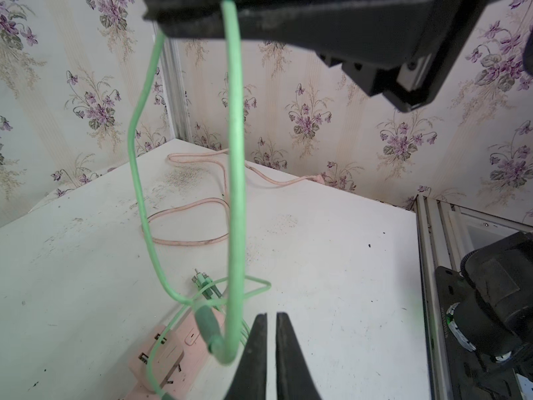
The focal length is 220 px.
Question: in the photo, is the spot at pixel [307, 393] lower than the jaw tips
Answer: yes

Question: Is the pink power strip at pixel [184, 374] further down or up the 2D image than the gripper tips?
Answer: down

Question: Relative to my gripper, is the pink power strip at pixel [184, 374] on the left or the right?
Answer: left

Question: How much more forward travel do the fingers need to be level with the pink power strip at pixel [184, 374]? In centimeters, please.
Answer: 7.1

